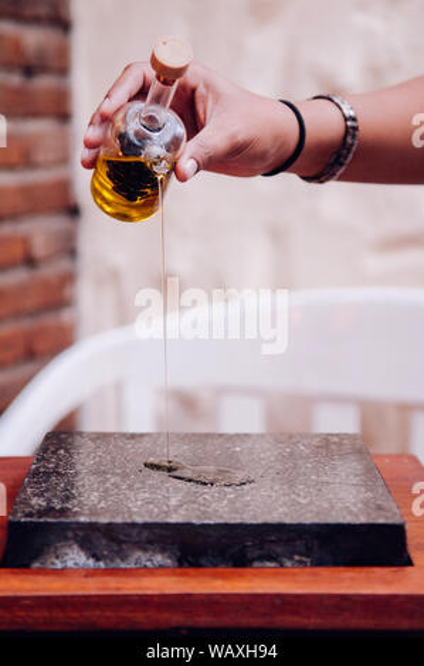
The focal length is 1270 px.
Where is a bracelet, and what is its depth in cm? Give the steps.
Location: (345, 145)
Endpoints: (326, 182), (348, 102)
Apparent span = sqrt((348 - 326)**2 + (182 - 102)**2) = 83 px
Physical span ~ 6.4 cm
Distance = focal length * physical span / apparent span = 1270 * 6.4 / 83 = 97.9 cm
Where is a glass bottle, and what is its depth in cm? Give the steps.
Location: (143, 142)
Endpoints: (116, 218), (179, 38)
Apparent span = sqrt((179 - 116)**2 + (218 - 38)**2) = 191 px
Physical span ~ 11.7 cm
Distance = focal length * physical span / apparent span = 1270 * 11.7 / 191 = 77.8 cm
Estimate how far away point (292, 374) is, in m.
1.185
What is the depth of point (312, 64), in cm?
133.2
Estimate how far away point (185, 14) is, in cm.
138.4
